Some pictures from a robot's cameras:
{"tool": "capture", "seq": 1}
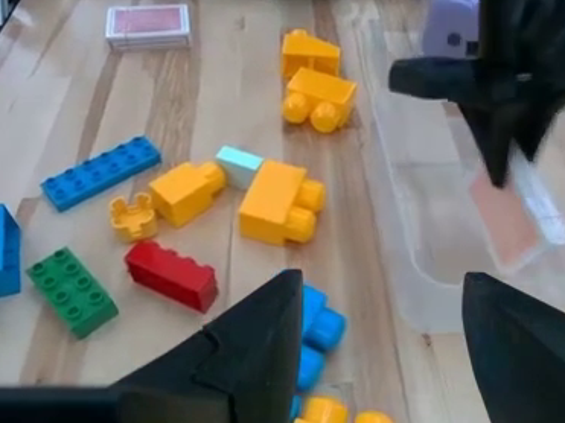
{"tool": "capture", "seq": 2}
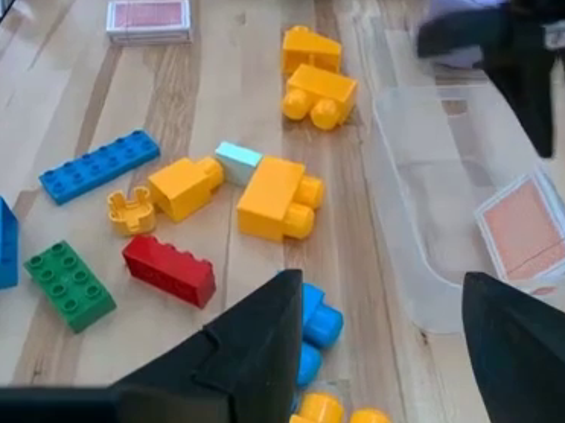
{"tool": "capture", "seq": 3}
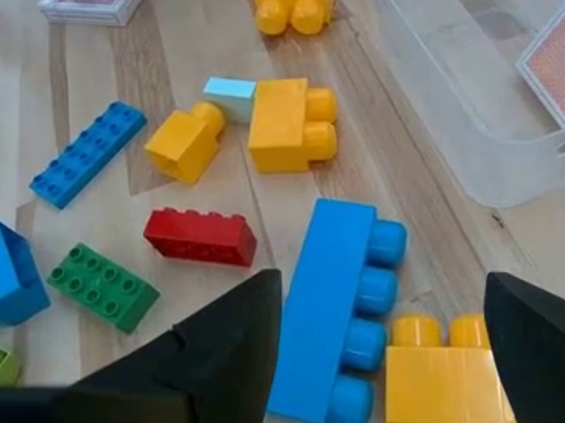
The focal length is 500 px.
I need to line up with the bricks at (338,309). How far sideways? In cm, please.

left by 1 cm

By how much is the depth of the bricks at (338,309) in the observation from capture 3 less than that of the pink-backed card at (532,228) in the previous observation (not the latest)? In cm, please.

11 cm

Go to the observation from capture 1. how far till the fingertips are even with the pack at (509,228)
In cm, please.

25 cm

